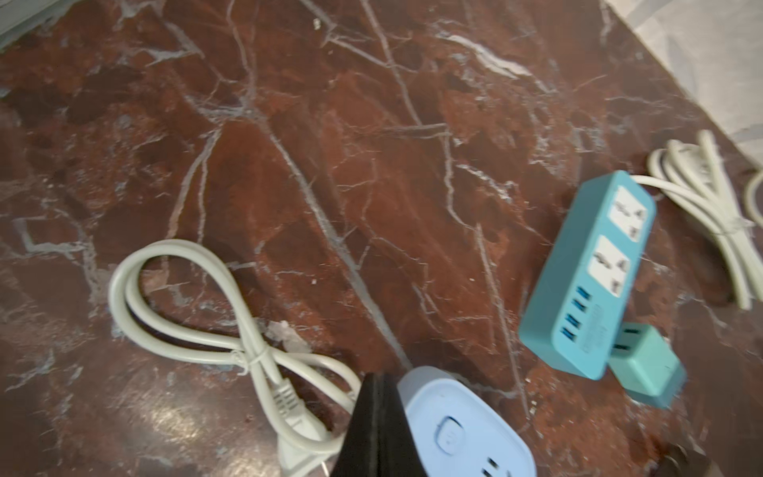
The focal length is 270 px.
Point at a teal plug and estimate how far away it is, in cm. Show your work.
Position in the image: (647, 368)
Edge pixels: (620, 382), (670, 348)
Size in the image = √((670 − 620)² + (382 − 348)²) = 60 px
Real size ≈ 4.6 cm
Depth = focal length × real size / size in the image = 270 × 4.6 / 60 = 20.7 cm
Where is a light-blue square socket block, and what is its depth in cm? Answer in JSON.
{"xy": [573, 313], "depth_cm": 18.9}
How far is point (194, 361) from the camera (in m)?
0.146
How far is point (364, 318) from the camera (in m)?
0.180
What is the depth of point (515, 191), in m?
0.231
